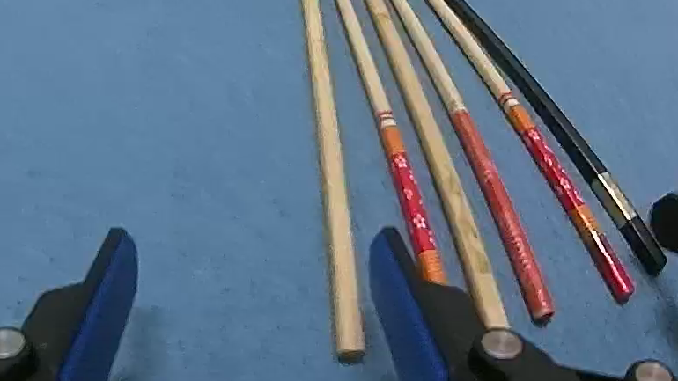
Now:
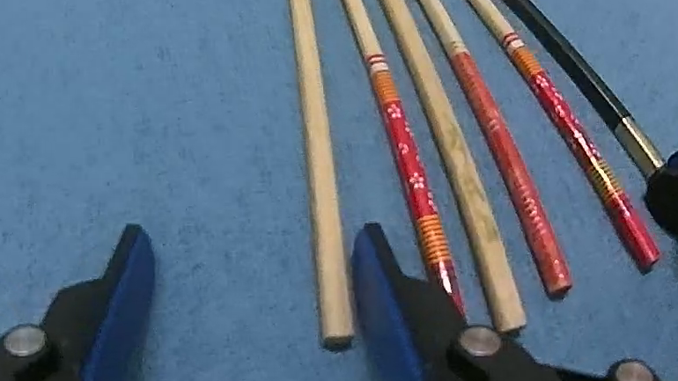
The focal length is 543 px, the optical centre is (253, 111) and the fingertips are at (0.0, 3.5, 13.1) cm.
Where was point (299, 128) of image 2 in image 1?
[317, 174]
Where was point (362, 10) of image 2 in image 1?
[373, 72]
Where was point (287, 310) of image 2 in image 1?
[305, 329]
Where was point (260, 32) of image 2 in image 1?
[281, 90]
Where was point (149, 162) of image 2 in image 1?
[180, 201]
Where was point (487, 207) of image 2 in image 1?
[480, 244]
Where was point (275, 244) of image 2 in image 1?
[293, 273]
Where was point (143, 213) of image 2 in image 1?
[175, 244]
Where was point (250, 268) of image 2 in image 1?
[272, 293]
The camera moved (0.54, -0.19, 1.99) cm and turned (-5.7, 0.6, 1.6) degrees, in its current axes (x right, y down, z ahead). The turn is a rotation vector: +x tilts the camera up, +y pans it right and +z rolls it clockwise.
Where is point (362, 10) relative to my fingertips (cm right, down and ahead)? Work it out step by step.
In image 1: (373, 72)
Lens distortion: small
With the camera's turn undone = (373, 72) rotated by (5.7, -0.6, -1.6) degrees = (367, 14)
Shift in x = 367 − 362 = 5 px, too small to triangulate
Estimated depth ≈ 17.0 cm
Right of the camera = (x − centre x) × depth ÷ focal length = (362 − 253) × 17.0 ÷ 543 = 3.4 cm
Down from the camera = (y − centre y) × depth ÷ focal length = (10 − 111) × 17.0 ÷ 543 = -3.2 cm
From the fingertips = (right, down, depth) − fingertips = (3.4, -3.2, 17.0) − (0.0, 3.5, 13.1) = (3.4, -6.7, 3.9) cm
Would the fingertips close on that exact spot? no
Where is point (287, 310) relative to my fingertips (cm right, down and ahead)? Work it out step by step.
In image 1: (305, 329)
Lens distortion: too large to triangulate
Estimated depth ≈ 11.5 cm
Right of the camera ≈ 0.7 cm
Down from the camera ≈ 4.4 cm
From the fingertips = (right, down, depth) − fingertips = (0.7, 4.4, 11.5) − (0.0, 3.5, 13.1) = (0.7, 0.9, -1.6) cm
Would the fingertips close on that exact spot? yes
